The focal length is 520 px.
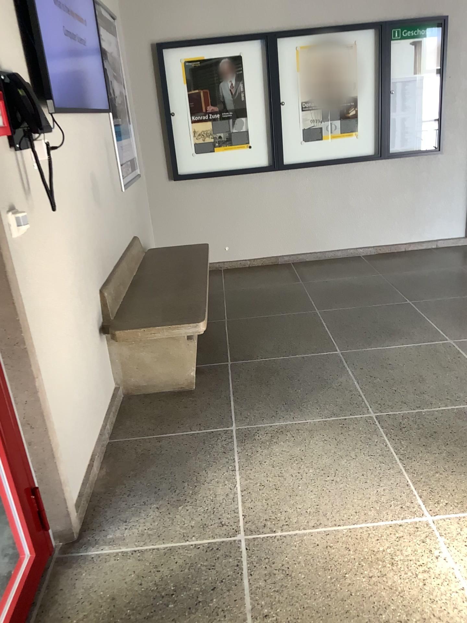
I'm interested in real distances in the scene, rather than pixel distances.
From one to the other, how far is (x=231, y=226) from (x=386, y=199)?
1.50 m

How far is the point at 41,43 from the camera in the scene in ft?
6.79

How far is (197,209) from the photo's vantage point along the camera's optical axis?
4.87 m

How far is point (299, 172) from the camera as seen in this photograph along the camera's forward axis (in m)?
4.82

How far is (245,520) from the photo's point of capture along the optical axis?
1933mm

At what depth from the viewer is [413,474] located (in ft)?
6.88

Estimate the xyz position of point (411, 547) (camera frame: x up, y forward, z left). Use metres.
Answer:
(-0.80, 1.75, -0.60)

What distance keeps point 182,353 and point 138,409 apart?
1.23 ft

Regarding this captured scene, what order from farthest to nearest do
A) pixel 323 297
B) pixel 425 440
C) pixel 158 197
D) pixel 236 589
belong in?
pixel 158 197 > pixel 323 297 > pixel 425 440 > pixel 236 589

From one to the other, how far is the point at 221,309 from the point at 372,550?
2420 mm

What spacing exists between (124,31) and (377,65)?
7.09ft

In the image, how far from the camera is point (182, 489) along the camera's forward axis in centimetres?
214

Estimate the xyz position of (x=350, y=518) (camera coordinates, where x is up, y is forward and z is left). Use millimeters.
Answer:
(-762, 1898, -423)

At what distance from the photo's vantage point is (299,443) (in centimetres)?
237

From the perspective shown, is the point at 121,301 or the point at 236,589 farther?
the point at 121,301

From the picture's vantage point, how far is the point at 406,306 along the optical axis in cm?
373

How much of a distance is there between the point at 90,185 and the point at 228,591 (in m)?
2.09

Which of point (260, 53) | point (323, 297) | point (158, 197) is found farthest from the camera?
point (158, 197)

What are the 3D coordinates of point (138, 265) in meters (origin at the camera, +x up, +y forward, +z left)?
(0.31, 3.63, 0.67)

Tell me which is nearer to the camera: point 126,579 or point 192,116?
point 126,579

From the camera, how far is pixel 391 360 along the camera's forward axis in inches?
119

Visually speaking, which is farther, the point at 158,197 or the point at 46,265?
the point at 158,197

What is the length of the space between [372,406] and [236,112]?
10.0 ft
